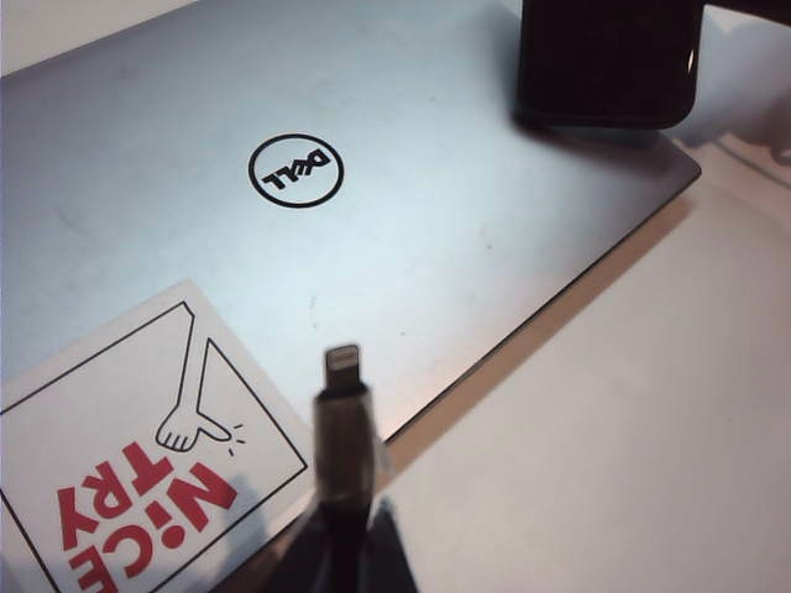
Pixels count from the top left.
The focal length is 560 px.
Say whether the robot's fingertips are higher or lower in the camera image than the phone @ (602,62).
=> Lower
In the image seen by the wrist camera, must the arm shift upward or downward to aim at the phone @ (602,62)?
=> Up
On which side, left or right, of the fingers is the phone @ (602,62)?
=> Right
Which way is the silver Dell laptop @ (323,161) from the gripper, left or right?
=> Left
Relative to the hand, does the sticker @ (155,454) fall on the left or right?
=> Left
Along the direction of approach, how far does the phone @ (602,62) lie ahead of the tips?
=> 8.5 inches
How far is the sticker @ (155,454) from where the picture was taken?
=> 7.2 inches
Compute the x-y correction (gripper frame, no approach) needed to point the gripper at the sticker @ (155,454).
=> 2.9 inches to the left, then 2.1 inches down
